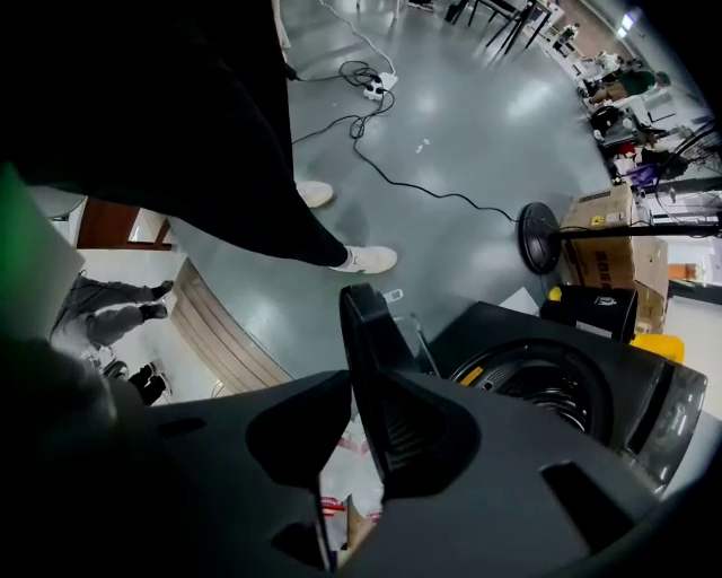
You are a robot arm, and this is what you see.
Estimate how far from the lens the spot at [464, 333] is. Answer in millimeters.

615 millimeters

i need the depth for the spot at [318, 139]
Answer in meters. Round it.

0.61 meters

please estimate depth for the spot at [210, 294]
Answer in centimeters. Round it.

76 centimeters

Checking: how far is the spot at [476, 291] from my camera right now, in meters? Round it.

0.72 meters

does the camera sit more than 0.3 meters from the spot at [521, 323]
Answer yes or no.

yes

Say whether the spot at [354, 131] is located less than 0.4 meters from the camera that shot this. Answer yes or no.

no

